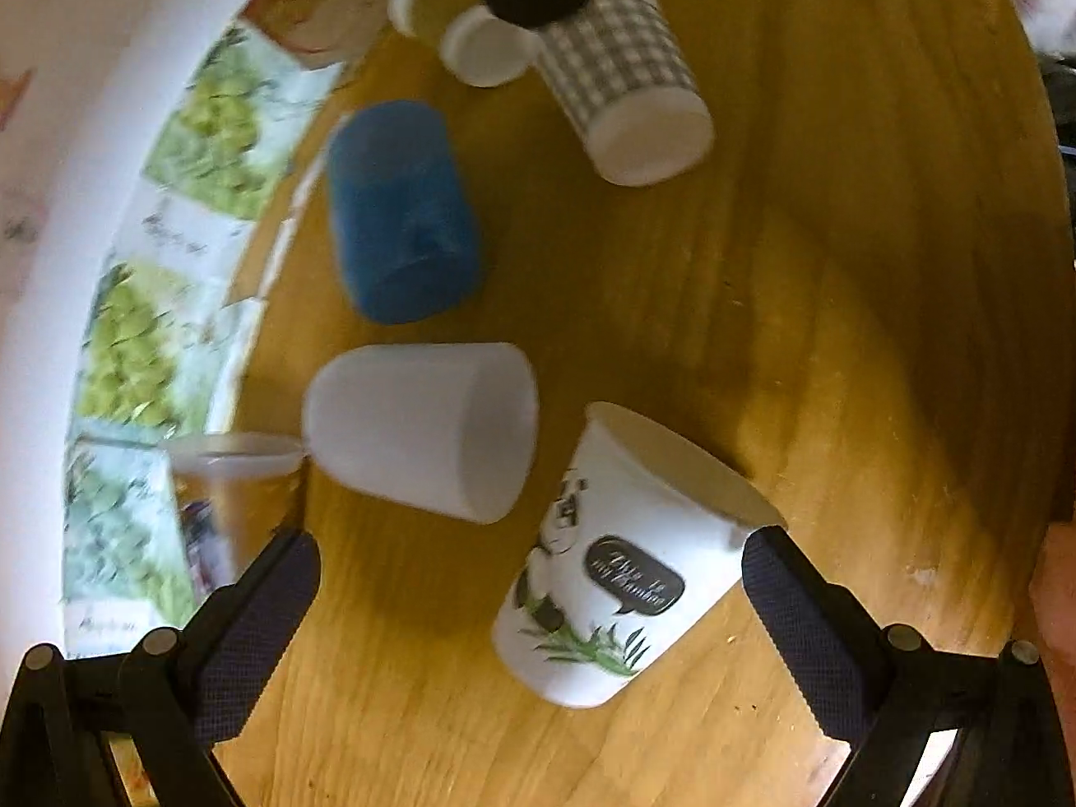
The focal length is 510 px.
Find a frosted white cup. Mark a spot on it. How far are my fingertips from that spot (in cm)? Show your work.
Where the fingertips would meet: pixel (525, 519), depth ≈ 13.1 cm
Frosted white cup: pixel (426, 429), depth ≈ 16.6 cm
Ahead = object depth - fingertip depth = 16.6 - 13.1 = 3.5 cm
Right of the fingertips ≈ -3.3 cm
Down from the fingertips ≈ -2.1 cm
Distance = √(ahead² + right² + down²) = √(3.5² + (-3.3)² + (-2.1)²) = 5.2 cm
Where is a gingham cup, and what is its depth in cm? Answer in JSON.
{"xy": [623, 74], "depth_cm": 15.6}
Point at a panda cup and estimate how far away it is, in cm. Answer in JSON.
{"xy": [612, 561], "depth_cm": 12.1}
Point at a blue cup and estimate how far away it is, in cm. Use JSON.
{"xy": [401, 222], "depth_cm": 19.9}
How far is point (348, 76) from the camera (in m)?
0.334
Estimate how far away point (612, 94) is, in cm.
15.9
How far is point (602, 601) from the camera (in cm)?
12.4
